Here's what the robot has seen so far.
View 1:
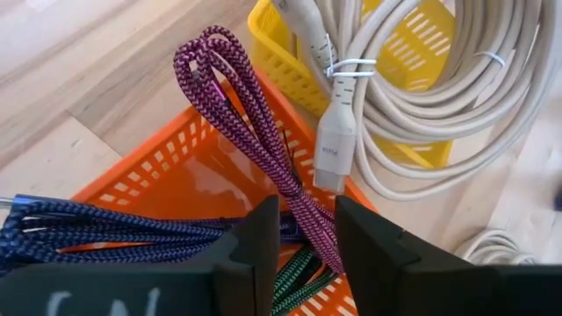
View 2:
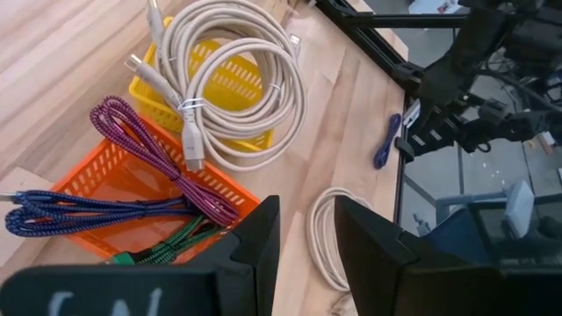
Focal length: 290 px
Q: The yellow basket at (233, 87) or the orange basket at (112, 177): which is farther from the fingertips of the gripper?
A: The yellow basket
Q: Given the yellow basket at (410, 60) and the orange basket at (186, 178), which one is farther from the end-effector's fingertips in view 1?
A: The yellow basket
